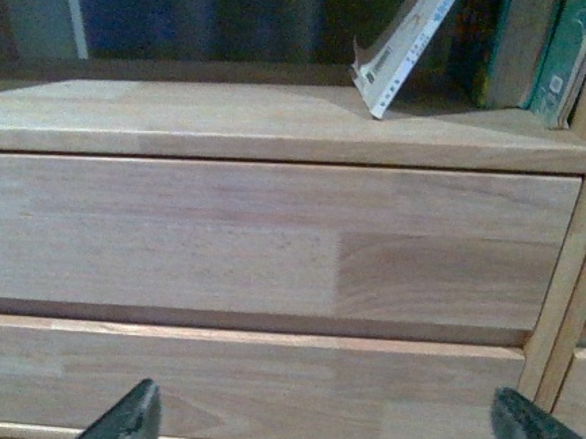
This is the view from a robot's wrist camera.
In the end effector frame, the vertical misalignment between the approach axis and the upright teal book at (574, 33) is 37 mm up.
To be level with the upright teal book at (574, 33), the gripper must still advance 343 mm.
